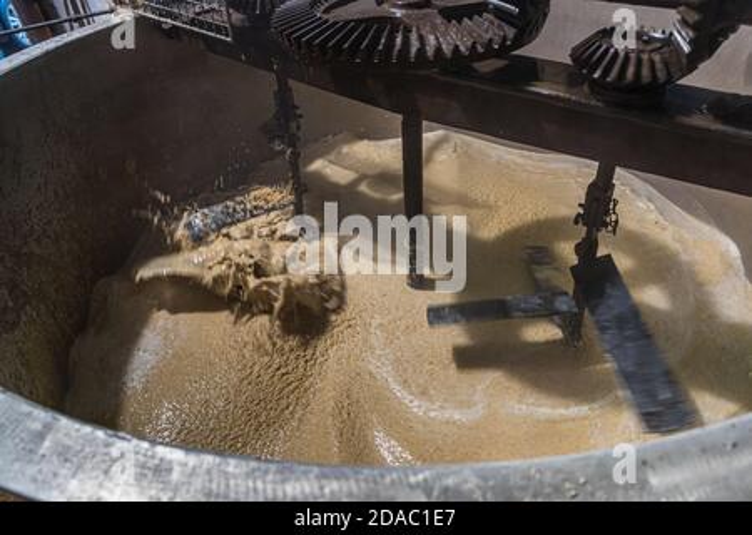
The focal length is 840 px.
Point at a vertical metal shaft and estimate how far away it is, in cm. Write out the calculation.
Location: (413, 186)
Edges: (411, 114), (413, 286)
Size in the image = sqrt((413 - 411)^2 + (286 - 114)^2) = 172 px
True size ≈ 75.0 cm
Depth = focal length * true size / size in the image = 840 * 75.0 / 172 = 366.3 cm
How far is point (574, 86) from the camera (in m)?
2.961
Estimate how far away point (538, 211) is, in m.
4.471
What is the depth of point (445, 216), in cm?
449.9
